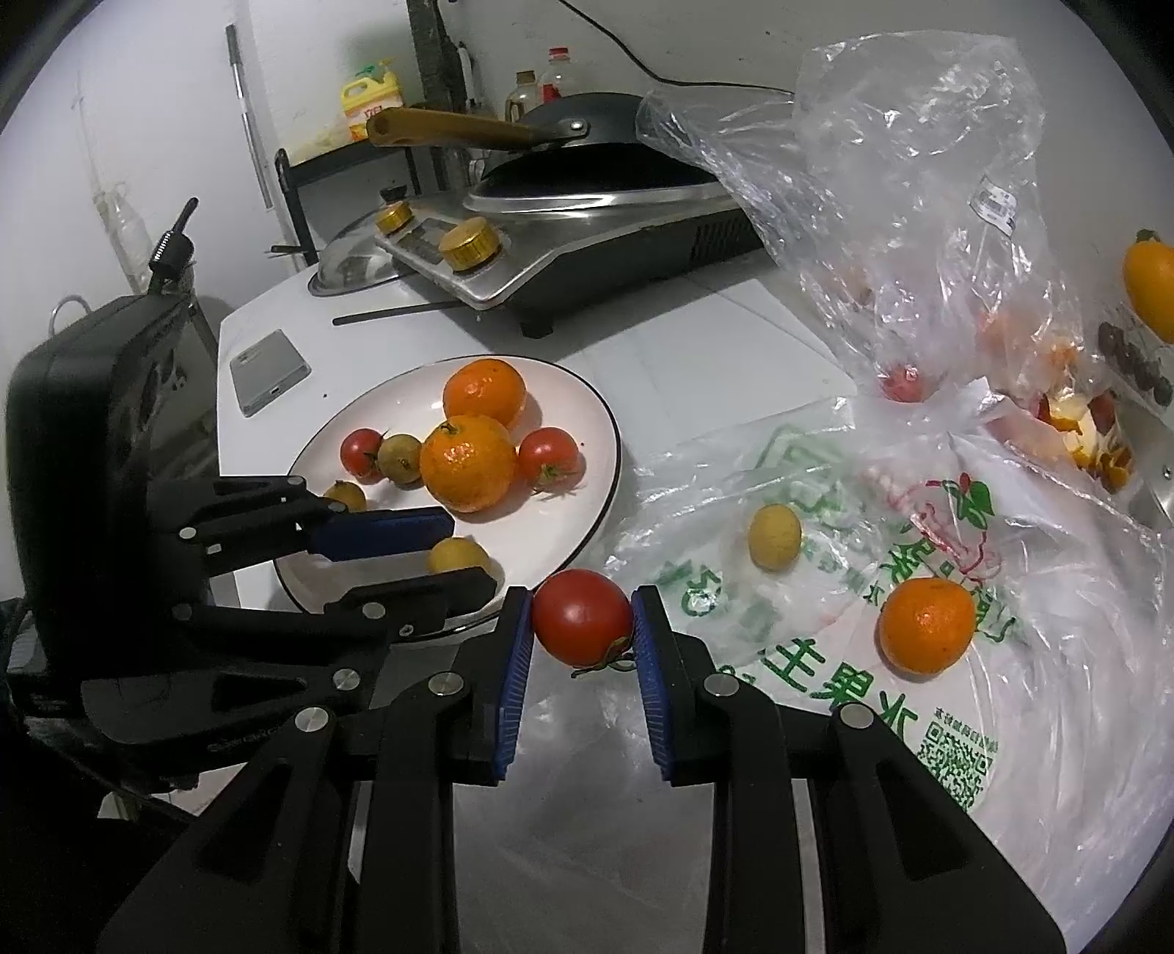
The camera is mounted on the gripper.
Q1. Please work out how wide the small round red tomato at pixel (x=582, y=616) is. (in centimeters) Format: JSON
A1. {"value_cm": 2.8}

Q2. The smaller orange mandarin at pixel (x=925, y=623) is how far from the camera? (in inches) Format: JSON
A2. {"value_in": 4.8}

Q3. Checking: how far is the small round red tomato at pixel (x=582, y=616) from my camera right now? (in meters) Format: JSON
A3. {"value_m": 0.110}

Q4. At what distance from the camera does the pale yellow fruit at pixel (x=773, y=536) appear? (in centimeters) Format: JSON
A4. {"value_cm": 16.9}

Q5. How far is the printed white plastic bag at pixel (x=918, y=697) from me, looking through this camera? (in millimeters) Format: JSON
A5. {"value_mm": 129}

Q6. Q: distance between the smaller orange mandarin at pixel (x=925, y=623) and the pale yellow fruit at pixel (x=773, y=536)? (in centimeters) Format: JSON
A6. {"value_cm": 7.2}

